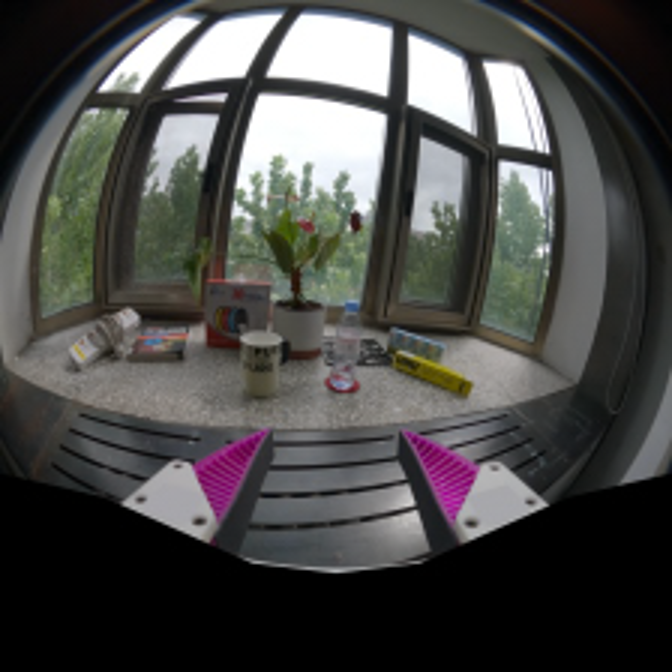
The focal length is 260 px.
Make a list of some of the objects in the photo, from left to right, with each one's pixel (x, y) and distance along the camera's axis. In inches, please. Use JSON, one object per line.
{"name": "book", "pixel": [154, 343], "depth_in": 26.7}
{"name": "potted plant", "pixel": [193, 265], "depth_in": 25.6}
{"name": "red box", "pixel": [232, 307], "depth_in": 29.9}
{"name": "white mug", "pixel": [262, 355], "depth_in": 20.7}
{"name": "potted plant", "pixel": [313, 352], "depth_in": 31.6}
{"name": "clear plastic bottle", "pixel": [349, 331], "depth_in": 23.5}
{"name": "light blue pack", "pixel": [397, 340], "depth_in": 35.5}
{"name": "yellow box", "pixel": [442, 376], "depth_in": 28.2}

